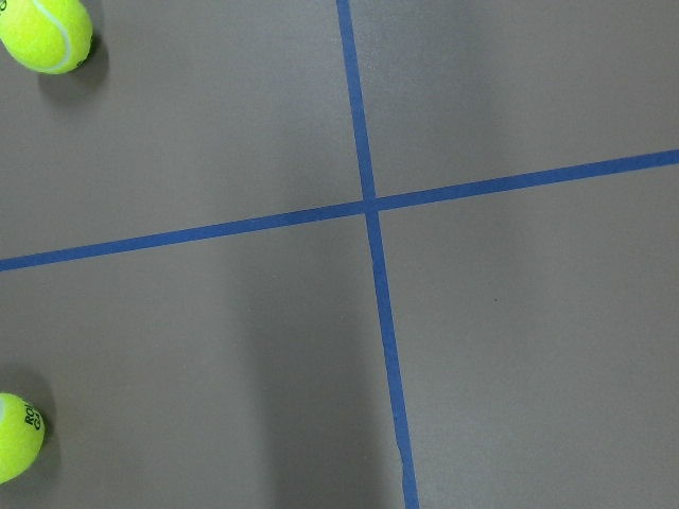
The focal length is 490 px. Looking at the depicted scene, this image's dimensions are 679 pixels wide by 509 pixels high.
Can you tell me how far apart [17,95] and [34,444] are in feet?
0.974

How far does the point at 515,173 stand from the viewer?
0.362 metres

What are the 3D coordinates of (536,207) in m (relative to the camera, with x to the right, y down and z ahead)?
(0.144, -0.033, 0.359)

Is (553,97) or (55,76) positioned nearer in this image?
(553,97)

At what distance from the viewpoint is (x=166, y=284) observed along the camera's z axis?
1.312 ft

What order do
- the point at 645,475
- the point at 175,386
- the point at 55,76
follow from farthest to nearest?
the point at 55,76, the point at 175,386, the point at 645,475

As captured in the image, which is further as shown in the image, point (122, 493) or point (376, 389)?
point (122, 493)

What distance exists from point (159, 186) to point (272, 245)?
4.30 inches

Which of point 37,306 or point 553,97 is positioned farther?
point 37,306

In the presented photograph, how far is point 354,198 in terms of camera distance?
380 millimetres

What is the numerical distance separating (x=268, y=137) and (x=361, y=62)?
0.094m

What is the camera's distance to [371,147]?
38.0 centimetres

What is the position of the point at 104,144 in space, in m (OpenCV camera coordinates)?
(-0.200, -0.092, 0.415)

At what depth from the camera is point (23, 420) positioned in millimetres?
373

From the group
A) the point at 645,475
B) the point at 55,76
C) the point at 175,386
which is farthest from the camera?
the point at 55,76

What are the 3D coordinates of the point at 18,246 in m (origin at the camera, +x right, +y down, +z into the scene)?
(-0.278, -0.005, 0.423)

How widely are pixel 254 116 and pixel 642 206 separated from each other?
299 millimetres

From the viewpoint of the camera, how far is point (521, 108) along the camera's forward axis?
364 mm

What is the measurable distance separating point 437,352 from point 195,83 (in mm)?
291

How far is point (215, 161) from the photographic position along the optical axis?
0.399 meters

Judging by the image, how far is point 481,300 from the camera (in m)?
0.361

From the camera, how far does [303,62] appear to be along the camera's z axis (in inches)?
15.43

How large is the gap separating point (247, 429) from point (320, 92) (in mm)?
272
